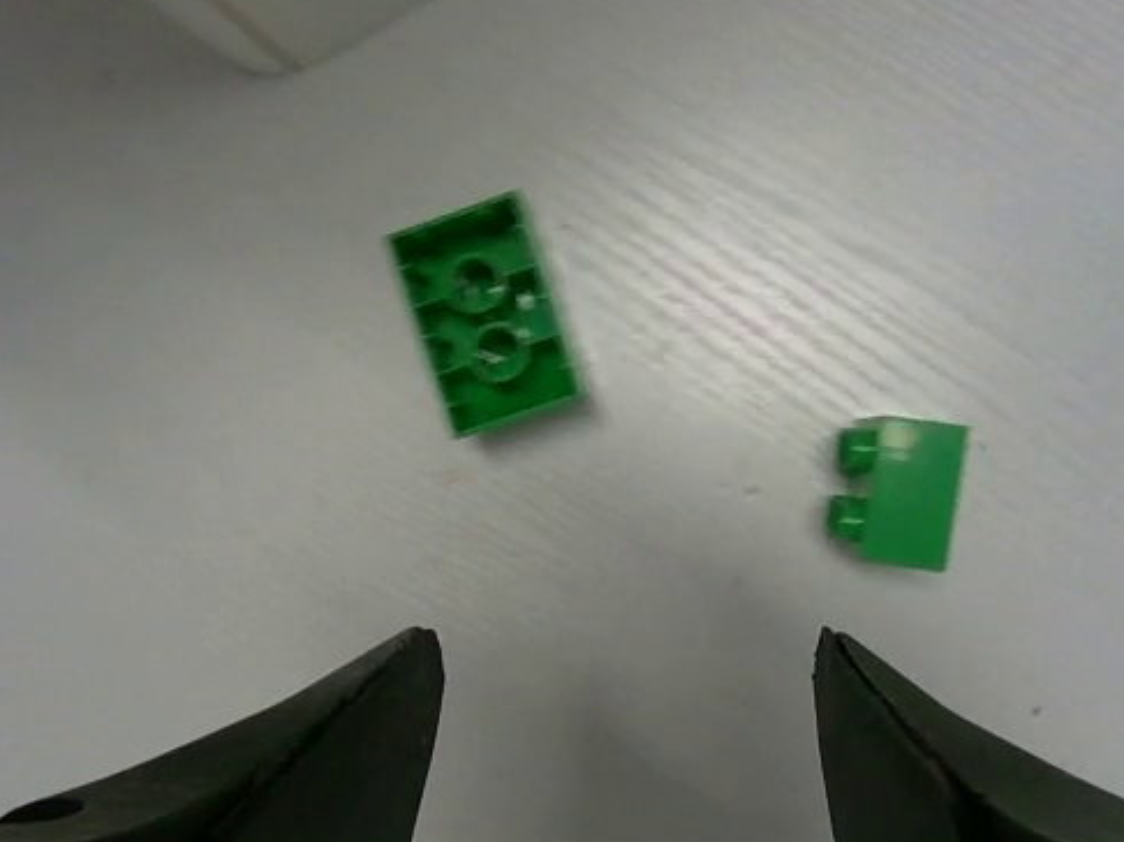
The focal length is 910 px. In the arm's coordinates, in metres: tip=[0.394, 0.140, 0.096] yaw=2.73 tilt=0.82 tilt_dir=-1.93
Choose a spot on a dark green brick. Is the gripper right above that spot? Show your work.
Dark green brick: pixel (489, 341)
Where the gripper would land: (655, 595)
Error right in the picture ~ -0.037 m
Error up in the picture ~ 0.060 m
Picture right, in the arm's axes = (cos(yaw), sin(yaw)) = (cos(2.73), sin(2.73)) = (-0.916, 0.400)
Picture up, in the arm's axes = (-sin(yaw), cos(yaw)) = (-0.400, -0.916)
Move = error right * picture right + error up * picture up = -0.037 * (-0.916, 0.400) + 0.060 * (-0.400, -0.916) = (0.010, -0.070) m
Target = tip + move = (0.394, 0.140) + (0.010, -0.070) = (0.404, 0.070) m
Length of the move = sqrt(0.010**2 + (-0.070)**2) = 0.071 m
Lined up (within 0.02 m)? 0.071 >= 0.02, so no
